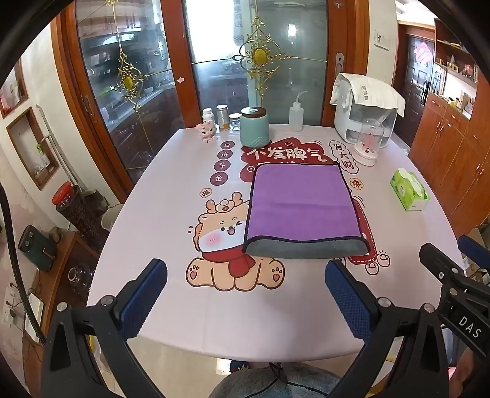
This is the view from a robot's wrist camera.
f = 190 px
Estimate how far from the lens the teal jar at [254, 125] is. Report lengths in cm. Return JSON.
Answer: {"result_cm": 60.7}
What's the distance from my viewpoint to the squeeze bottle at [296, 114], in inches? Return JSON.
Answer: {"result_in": 27.8}
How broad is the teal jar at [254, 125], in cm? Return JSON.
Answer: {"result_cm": 10.2}
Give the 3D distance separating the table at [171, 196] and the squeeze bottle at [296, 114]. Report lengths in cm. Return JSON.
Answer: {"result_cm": 59.2}
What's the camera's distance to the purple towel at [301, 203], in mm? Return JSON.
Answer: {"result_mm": 482}
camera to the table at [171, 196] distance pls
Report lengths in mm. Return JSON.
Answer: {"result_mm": 545}
